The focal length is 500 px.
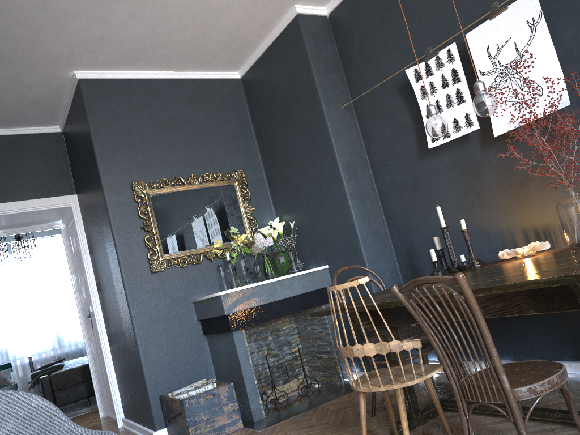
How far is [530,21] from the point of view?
2.65 meters

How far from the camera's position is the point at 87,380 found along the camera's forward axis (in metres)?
6.35

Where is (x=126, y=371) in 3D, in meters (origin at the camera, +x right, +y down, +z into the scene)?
(-1.41, 1.26, 4.33)

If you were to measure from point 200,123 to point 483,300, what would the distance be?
10.6 ft

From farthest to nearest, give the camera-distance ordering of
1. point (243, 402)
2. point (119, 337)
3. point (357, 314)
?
point (119, 337) > point (243, 402) > point (357, 314)

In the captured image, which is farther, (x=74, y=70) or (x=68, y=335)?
(x=68, y=335)

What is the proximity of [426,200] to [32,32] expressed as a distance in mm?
2962

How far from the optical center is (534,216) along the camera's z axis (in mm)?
2906

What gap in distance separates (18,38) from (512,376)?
12.0ft

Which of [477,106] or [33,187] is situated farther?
[33,187]

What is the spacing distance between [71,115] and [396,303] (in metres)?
3.71

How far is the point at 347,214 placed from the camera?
386cm

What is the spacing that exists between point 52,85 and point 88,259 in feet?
5.38

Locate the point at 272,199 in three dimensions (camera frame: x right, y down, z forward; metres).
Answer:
(-0.17, -0.25, 4.77)

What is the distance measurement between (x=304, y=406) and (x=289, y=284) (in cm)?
92

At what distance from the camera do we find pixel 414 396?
272cm

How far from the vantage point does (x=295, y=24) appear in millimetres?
4033

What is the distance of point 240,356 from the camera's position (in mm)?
3683

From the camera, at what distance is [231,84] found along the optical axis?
4846 mm

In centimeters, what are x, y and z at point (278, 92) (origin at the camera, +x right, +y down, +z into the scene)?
(-10, -117, 439)

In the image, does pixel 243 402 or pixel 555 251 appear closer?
pixel 555 251

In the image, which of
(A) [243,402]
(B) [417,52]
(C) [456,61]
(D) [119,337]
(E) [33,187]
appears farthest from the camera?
(E) [33,187]

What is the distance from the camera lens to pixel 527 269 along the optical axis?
201 centimetres
